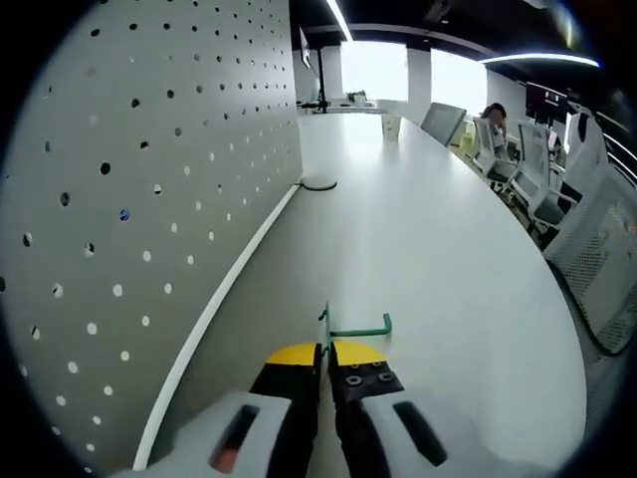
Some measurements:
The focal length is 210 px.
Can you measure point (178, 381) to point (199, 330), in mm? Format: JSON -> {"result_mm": 44}
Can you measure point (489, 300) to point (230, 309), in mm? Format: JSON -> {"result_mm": 212}
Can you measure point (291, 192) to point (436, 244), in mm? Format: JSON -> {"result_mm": 199}
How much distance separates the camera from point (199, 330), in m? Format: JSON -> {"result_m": 0.125}
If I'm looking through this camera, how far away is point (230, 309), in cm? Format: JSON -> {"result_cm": 14.6}
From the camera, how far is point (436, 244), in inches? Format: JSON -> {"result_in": 7.5}
